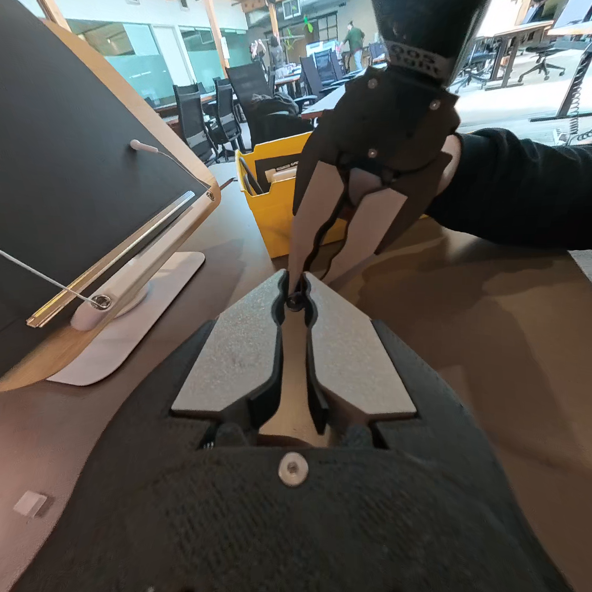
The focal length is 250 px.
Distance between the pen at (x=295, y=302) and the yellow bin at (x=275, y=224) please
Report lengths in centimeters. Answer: roughly 16.5 cm
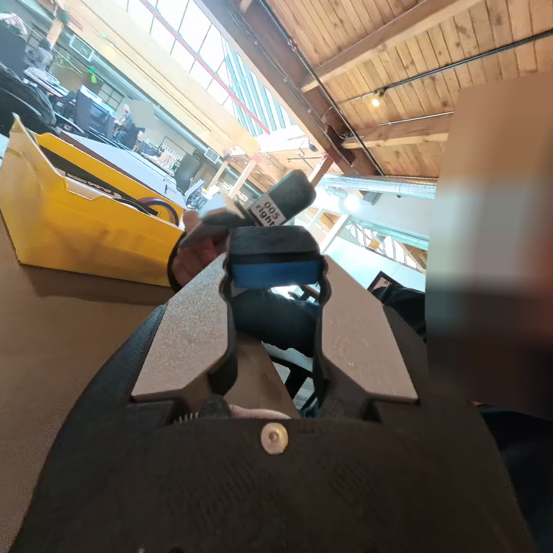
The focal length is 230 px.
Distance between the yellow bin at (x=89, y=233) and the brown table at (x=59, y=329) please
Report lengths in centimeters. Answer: roughly 10.7 cm
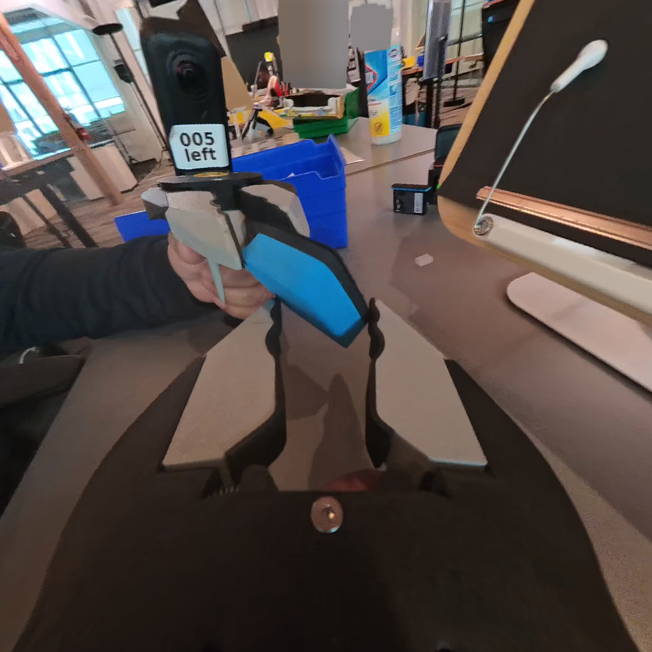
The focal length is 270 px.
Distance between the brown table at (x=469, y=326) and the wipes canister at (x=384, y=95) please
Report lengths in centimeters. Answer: roughly 71.7 cm
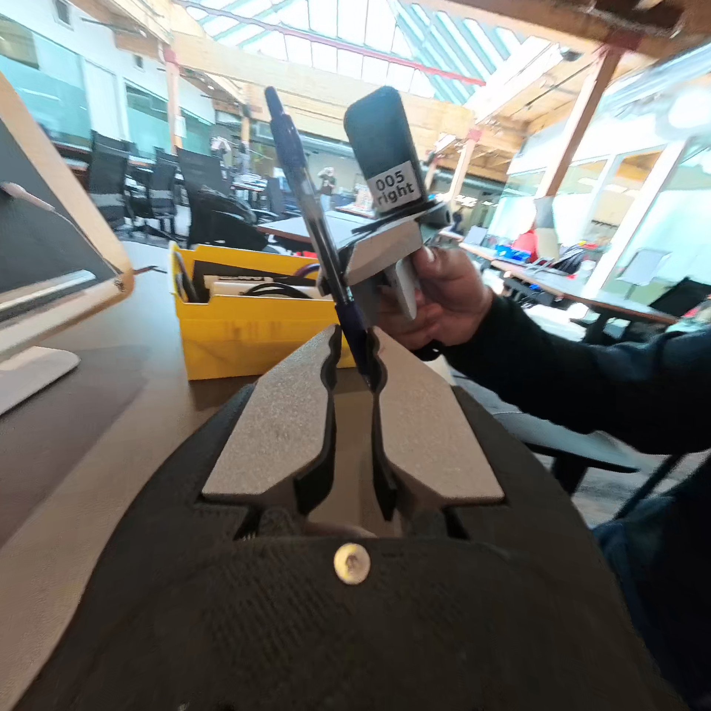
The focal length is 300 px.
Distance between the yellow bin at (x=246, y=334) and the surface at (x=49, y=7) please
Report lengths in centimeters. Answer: roughly 767.7 cm
